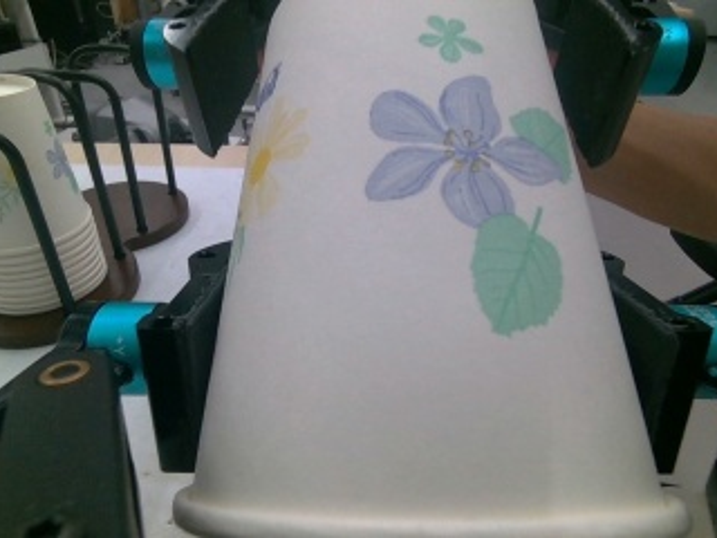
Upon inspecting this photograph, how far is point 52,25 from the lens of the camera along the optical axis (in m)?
2.891

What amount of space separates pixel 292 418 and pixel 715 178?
0.316 m

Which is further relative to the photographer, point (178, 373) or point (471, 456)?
point (178, 373)

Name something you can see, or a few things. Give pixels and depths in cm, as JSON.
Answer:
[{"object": "cup", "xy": [408, 312], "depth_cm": 5.6}]

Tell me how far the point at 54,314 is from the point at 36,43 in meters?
2.660

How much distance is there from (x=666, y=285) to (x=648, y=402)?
1.549m

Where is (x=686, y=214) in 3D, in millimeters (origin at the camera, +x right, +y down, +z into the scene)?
(198, -33, 292)

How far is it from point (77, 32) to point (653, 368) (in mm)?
3814

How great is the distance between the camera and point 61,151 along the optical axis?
27.5cm

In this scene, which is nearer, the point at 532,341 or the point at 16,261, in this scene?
the point at 532,341

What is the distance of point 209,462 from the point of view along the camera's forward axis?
0.197 ft

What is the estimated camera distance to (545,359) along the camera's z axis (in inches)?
2.23

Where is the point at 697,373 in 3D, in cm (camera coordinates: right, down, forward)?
(5.0, 1.5, 7.2)

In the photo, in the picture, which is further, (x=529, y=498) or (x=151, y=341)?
(x=151, y=341)

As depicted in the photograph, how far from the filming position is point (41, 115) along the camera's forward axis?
256mm

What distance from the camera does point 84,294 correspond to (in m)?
0.301

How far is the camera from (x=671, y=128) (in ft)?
0.889

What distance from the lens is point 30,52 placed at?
2.243 metres
